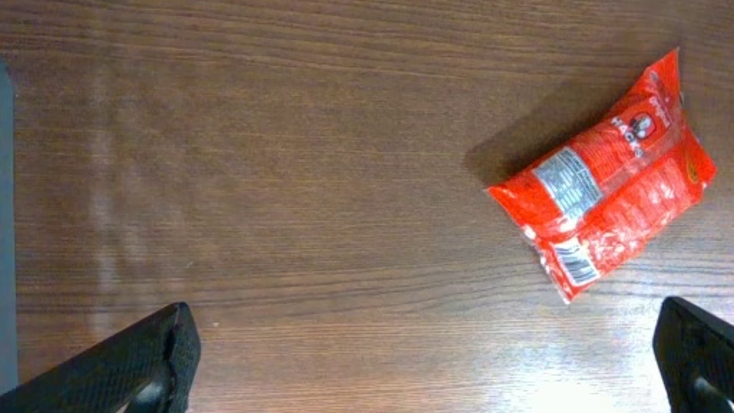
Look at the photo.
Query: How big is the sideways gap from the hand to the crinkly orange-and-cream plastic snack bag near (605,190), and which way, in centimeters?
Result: 11.8 cm right
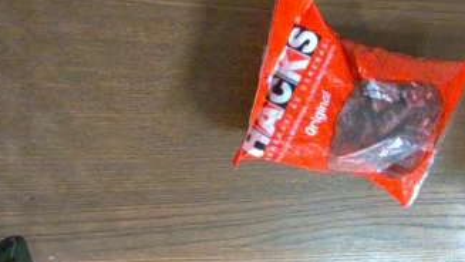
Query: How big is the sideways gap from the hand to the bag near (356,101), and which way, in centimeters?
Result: 6.0 cm right
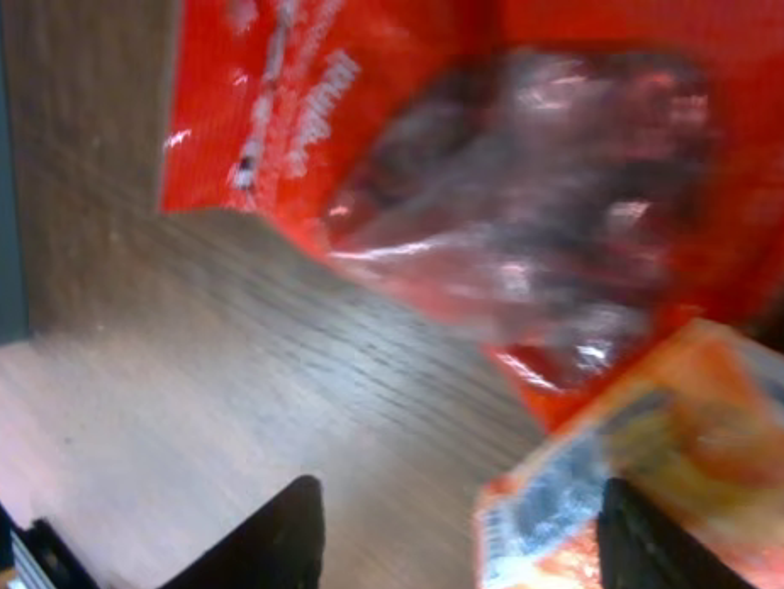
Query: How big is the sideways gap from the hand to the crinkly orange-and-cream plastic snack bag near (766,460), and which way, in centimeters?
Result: 4.9 cm right
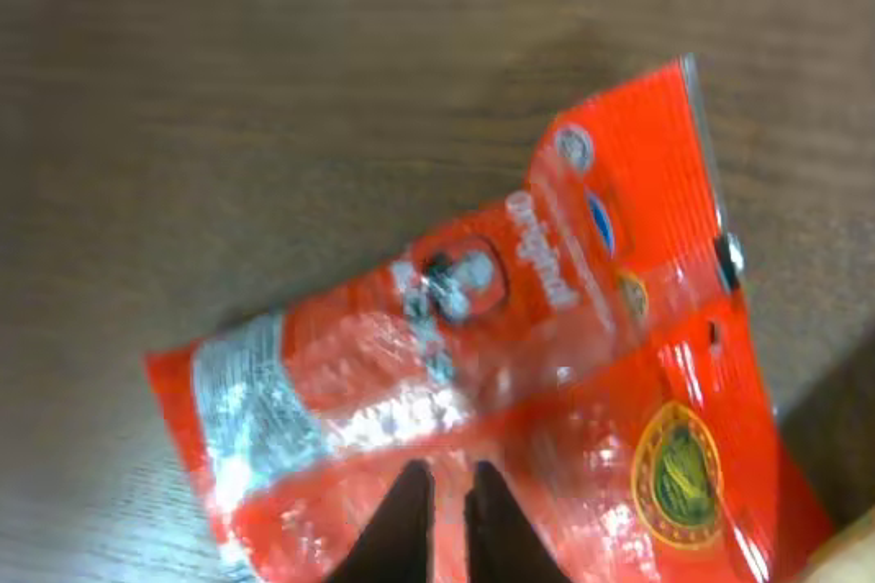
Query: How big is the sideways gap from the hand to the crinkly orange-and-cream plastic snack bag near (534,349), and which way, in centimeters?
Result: 1.9 cm right
